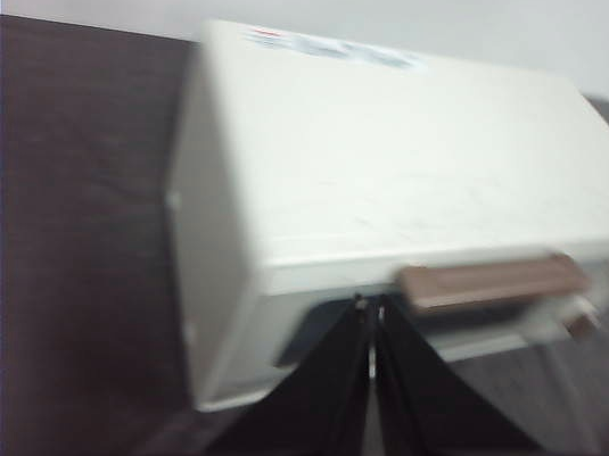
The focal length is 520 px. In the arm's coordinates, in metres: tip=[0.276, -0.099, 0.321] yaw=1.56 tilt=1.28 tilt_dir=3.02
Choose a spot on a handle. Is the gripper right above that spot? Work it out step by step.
Handle: pixel (492, 284)
Where the gripper would land: below the picture
Gap right in the picture ≈ 0.107 m
Gap up in the picture ≈ 0.120 m
Picture right, in the arm's axes = (cos(yaw), sin(yaw)) = (cos(1.56), sin(1.56)) = (0.011, 1.000)
Picture up, in the arm's axes = (-sin(yaw), cos(yaw)) = (-1.000, 0.011)
Move = gap right × picture right + gap up × picture up = 0.107 × (0.011, 1.000) + 0.120 × (-1.000, 0.011) = (-0.119, 0.108) m
Goal = tip + move = (0.276, -0.099) + (-0.119, 0.108) = (0.157, 0.009) m
Length of the move = √((-0.119)² + 0.108²) = 0.161 m
Lined up (within 0.02 m)? 0.161 ≥ 0.02, so no
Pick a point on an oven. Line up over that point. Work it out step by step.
Oven: pixel (398, 188)
Where the gripper would land: below the picture
Gap right in the picture ≈ 0.044 m
Gap up in the picture ≈ 0.163 m
Picture right, in the arm's axes = (cos(yaw), sin(yaw)) = (cos(1.56), sin(1.56)) = (0.011, 1.000)
Picture up, in the arm's axes = (-sin(yaw), cos(yaw)) = (-1.000, 0.011)
Move = gap right × picture right + gap up × picture up = 0.044 × (0.011, 1.000) + 0.163 × (-1.000, 0.011) = (-0.163, 0.046) m
Goal = tip + move = (0.276, -0.099) + (-0.163, 0.046) = (0.113, -0.053) m
Length of the move = √((-0.163)² + 0.046²) = 0.169 m
Lined up to begin with (within 0.02 m)? 0.169 ≥ 0.02, so no
